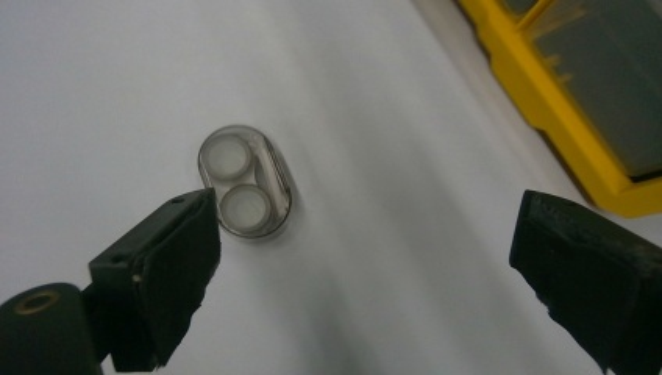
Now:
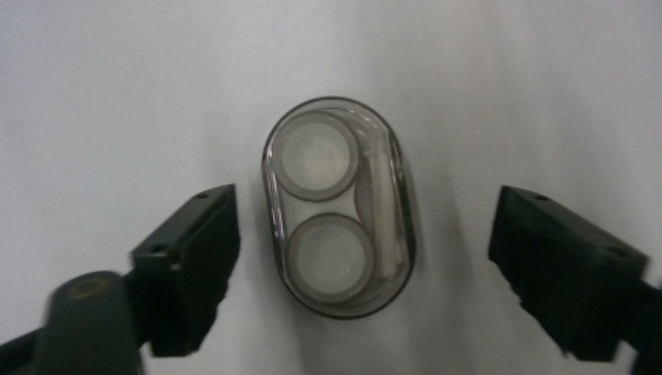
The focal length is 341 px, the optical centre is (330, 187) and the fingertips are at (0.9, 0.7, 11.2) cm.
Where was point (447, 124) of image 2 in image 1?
[300, 133]
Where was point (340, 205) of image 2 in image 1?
[246, 179]
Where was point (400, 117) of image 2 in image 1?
[272, 133]
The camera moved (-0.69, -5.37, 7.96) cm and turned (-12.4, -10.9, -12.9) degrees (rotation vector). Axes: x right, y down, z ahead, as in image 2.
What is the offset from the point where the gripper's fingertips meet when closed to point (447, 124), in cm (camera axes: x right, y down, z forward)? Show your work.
Same point in image 1: (300, 133)
Lens distortion: small
With the camera's turn undone = (300, 133) rotated by (12.4, 10.9, 12.9) degrees = (387, 55)
Disparity in y = 55 − 124 = -69 px
Pixels from centre = 55 − 187 = -132 px
Depth = (focal length × move down − pixels from centre × move ahead) / disparity = (341 × (-5.37) − (-132) × 7.96) / (-69) = (-1831.17 − (-1050.72)) / (-69) = -780.45 / (-69) = 11.3 cm
Right of the camera = (x − centre x) × depth / focal length = (447 − 330) × 11.3 / 341 = 3.9 cm
Down from the camera = (y − centre y) × depth / focal length = (124 − 187) × 11.3 / 341 = -2.1 cm
From the fingertips = (right, down, depth) − fingertips = (3.9, -2.1, 11.3) − (0.9, 0.7, 11.2) = (3.0, -2.8, 0.1) cm
Between the fingers? no
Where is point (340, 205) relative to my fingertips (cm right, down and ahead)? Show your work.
Same point in image 1: (246, 179)
Lens distortion: small
With the camera's turn undone = (246, 179) rotated by (12.4, 10.9, 12.9) degrees = (323, 94)
Disparity in y = 94 − 205 = -111 px
Pixels from centre = 94 − 187 = -93 px
Depth = (focal length × move down − pixels from centre × move ahead) / disparity = (341 × (-5.37) − (-93) × 7.96) / (-111) = (-1831.17 − (-740.28)) / (-111) = -1090.89 / (-111) = 9.8 cm
Right of the camera = (x − centre x) × depth / focal length = (340 − 330) × 9.8 / 341 = 0.3 cm
Down from the camera = (y − centre y) × depth / focal length = (205 − 187) × 9.8 / 341 = 0.5 cm
From the fingertips = (right, down, depth) − fingertips = (0.3, 0.5, 9.8) − (0.9, 0.7, 11.2) = (-0.6, -0.2, -1.4) cm
Between the fingers? yes
